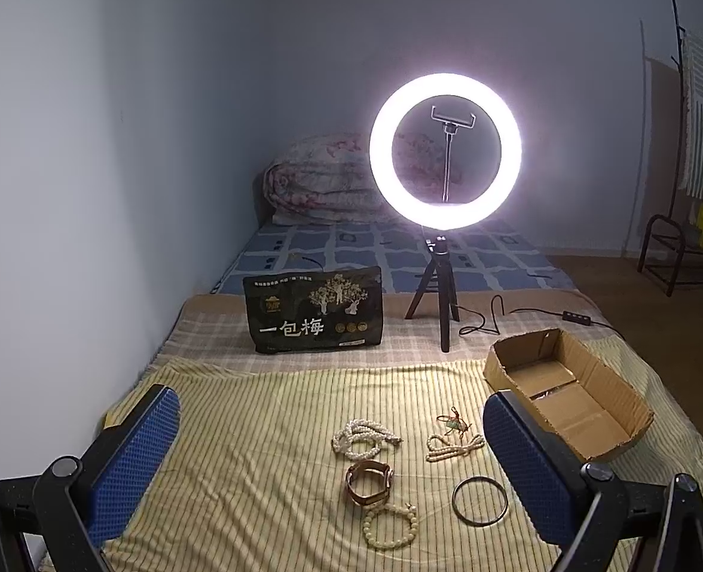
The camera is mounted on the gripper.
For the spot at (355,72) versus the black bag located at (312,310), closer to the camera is the black bag located at (312,310).
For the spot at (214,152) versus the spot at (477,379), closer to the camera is the spot at (477,379).
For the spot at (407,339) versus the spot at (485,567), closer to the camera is the spot at (485,567).
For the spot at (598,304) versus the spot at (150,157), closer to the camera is the spot at (150,157).
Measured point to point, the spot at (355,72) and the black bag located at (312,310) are 1.41 meters apart.
